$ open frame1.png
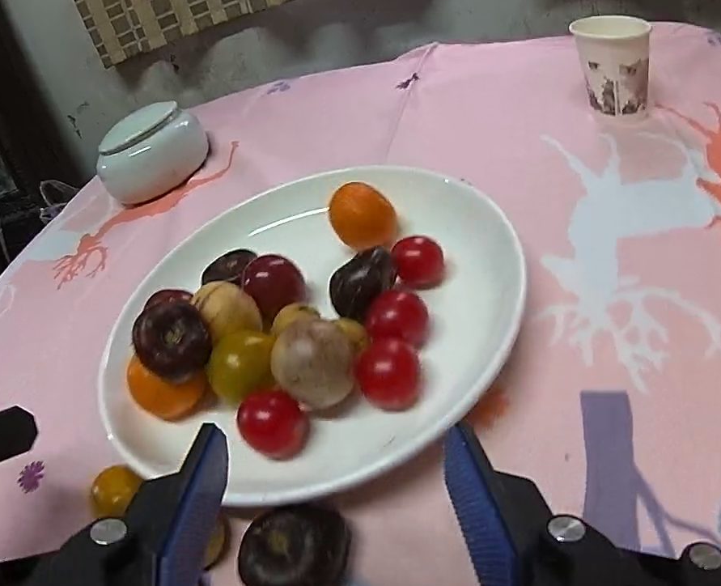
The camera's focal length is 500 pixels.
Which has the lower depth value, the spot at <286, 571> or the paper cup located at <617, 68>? the spot at <286, 571>
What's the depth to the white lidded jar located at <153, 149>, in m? about 0.500 m
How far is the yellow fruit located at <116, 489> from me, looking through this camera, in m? about 0.208 m
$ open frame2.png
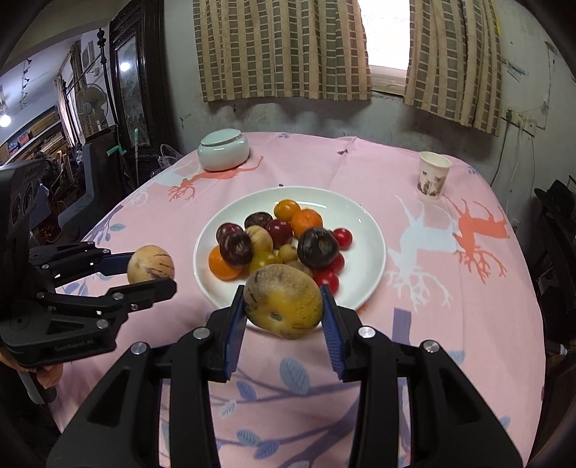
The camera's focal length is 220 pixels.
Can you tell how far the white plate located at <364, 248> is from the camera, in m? about 0.294 m
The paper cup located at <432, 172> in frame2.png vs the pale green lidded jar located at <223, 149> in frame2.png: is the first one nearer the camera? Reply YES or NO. YES
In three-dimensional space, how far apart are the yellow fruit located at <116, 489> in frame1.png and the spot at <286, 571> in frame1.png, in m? about 0.098 m
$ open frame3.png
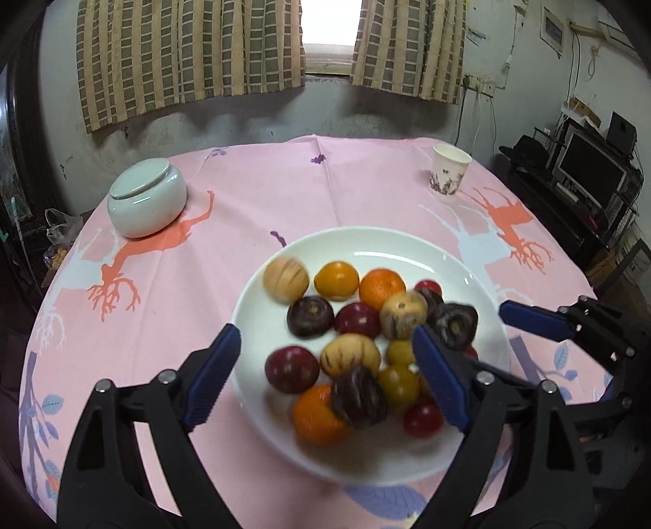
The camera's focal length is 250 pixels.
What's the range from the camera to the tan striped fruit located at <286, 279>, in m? about 0.220 m
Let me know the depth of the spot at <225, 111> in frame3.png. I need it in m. about 0.784 m
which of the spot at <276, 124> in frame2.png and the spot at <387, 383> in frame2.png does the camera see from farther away the spot at <276, 124> in frame2.png
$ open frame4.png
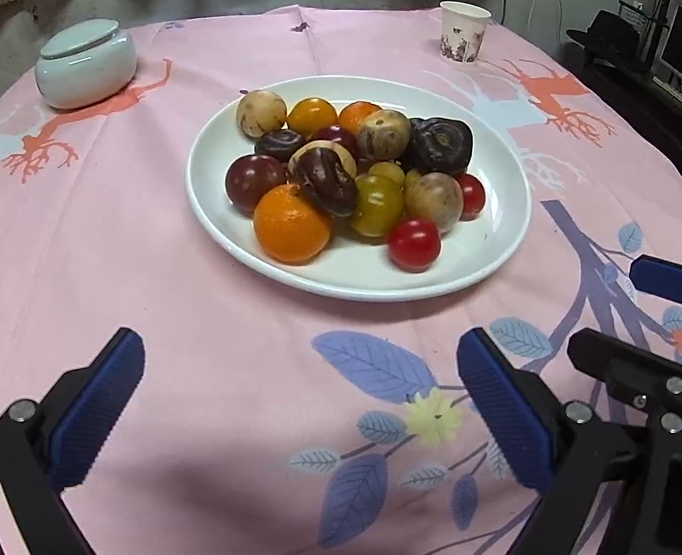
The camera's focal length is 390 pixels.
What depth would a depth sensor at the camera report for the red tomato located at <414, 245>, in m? about 0.226 m
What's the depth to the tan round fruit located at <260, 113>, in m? about 0.283 m
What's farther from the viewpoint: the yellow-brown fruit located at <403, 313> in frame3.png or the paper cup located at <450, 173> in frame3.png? the paper cup
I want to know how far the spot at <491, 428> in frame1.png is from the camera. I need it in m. about 0.216 m
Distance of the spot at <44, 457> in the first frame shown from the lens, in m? about 0.279 m
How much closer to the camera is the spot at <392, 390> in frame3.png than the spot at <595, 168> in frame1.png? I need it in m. 0.177 m
